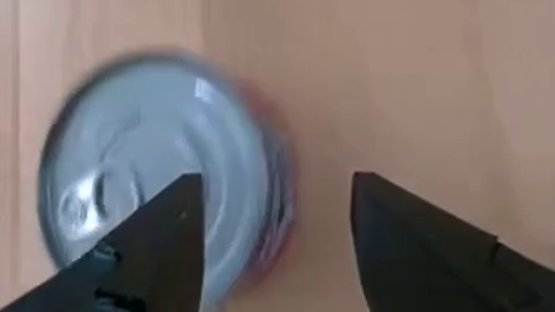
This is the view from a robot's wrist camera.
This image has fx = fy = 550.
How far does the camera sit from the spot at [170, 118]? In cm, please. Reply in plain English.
In this image, the depth of the spot at [170, 118] is roughly 17.2 centimetres.
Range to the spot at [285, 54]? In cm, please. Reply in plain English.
The spot at [285, 54] appears at a camera distance of 19.1 centimetres.
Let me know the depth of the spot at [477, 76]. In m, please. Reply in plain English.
The camera is separated from the spot at [477, 76] by 0.169 metres.
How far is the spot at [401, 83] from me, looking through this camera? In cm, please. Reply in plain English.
In this image, the depth of the spot at [401, 83] is roughly 17.6 centimetres.
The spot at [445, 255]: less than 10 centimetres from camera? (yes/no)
Yes.
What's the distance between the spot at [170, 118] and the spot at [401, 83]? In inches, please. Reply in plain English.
A straight line from the spot at [170, 118] to the spot at [401, 83] would be 2.9 inches long.
